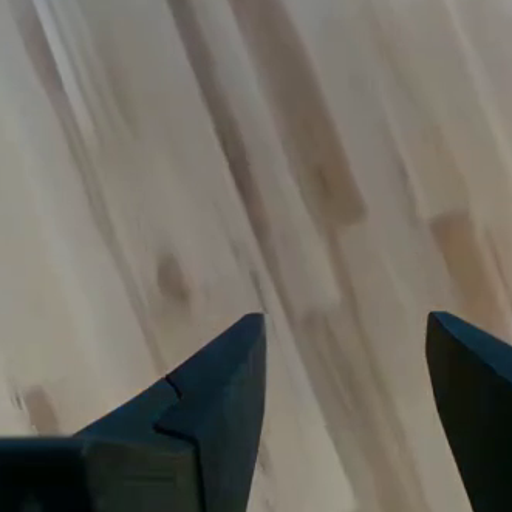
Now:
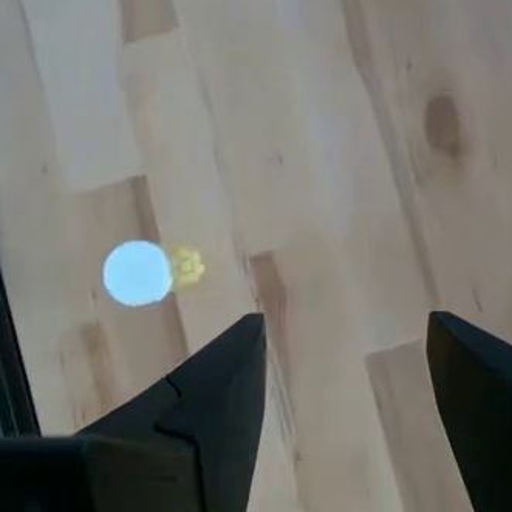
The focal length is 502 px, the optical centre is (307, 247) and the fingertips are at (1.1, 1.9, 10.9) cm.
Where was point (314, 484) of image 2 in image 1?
out of view
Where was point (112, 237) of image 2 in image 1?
out of view
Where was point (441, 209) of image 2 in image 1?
[175, 338]
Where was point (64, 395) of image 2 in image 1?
out of view
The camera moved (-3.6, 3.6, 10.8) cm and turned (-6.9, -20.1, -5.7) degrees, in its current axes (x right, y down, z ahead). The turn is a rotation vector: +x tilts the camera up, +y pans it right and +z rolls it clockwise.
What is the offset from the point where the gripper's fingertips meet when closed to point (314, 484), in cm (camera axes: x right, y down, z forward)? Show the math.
Same point in image 1: out of view, so can't triangulate
Estimated depth ~ 25.7 cm
Right of the camera ~ 0.4 cm
Down from the camera ~ 12.3 cm
Offset = (right, down, depth) - fingertips = (0.4, 12.3, 25.7) - (1.1, 1.9, 10.9) = (-0.7, 10.4, 14.8) cm
Between the fingers? no
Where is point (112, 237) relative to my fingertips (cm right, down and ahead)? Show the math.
Same point in image 1: out of view, so can't triangulate
Estimated depth ~ 26.7 cm
Right of the camera = (x - centre x) * depth / focal length = (112 - 307) * 26.7 / 502 = -10.4 cm
Down from the camera = (y - centre y) * depth / focal length = (237 - 247) * 26.7 / 502 = -0.5 cm
Offset = (right, down, depth) - fingertips = (-10.4, -0.5, 26.7) - (1.1, 1.9, 10.9) = (-11.5, -2.4, 15.8) cm
Between the fingers? no
